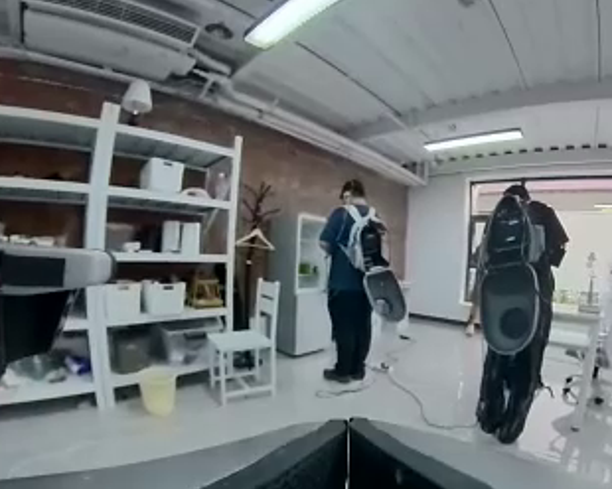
pixel (462, 241) depth value - 4.56 m
nearer to lens (pixel (271, 89) / pixel (512, 446)) - pixel (512, 446)
Euclidean distance pixel (362, 332) to pixel (271, 89) - 2.69 m
depth reading for pixel (287, 304) - 2.99 m
more distant: pixel (362, 332) or pixel (587, 219) - pixel (587, 219)
